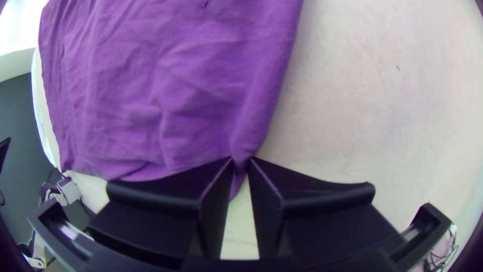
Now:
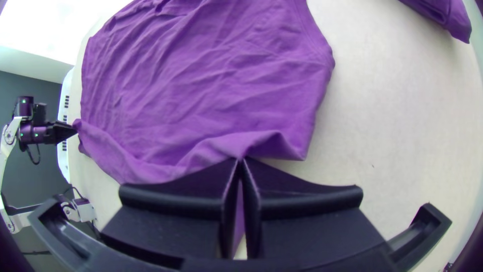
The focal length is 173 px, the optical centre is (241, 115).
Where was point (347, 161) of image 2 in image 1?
[362, 55]
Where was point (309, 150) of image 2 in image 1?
[297, 34]
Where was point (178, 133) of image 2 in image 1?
[108, 51]
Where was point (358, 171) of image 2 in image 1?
[379, 73]
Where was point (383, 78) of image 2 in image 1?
out of view
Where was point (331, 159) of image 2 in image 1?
[337, 49]
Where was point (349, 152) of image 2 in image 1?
[363, 40]
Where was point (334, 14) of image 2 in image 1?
out of view
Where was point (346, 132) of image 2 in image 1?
[353, 10]
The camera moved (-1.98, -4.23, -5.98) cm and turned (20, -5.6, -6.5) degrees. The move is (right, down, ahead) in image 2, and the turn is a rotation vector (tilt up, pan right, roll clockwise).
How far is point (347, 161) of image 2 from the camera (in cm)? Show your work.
In image 1: (362, 55)
Lens distortion: too large to triangulate
Estimated depth ≈ 13.6 cm
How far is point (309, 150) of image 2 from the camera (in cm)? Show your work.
In image 1: (297, 34)
Lens distortion: too large to triangulate
Estimated depth ≈ 15.1 cm
